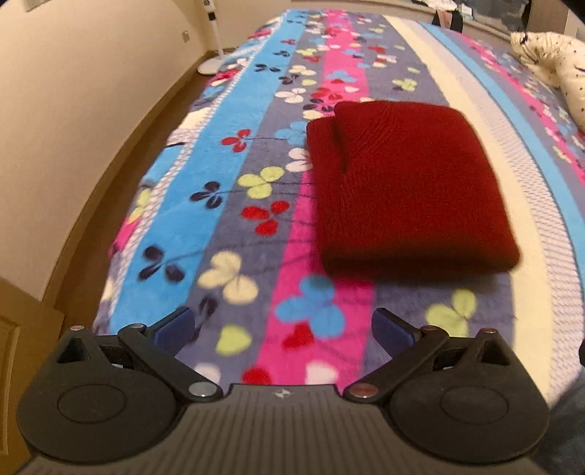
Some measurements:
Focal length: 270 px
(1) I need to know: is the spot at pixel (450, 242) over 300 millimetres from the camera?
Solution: no
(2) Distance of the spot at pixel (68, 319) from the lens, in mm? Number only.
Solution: 818
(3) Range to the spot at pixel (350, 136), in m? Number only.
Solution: 0.324
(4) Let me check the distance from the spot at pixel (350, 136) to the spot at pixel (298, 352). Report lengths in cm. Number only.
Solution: 26.7
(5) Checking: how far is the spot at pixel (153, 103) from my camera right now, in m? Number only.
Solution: 1.361
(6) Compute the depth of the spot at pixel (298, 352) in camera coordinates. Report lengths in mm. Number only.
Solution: 274
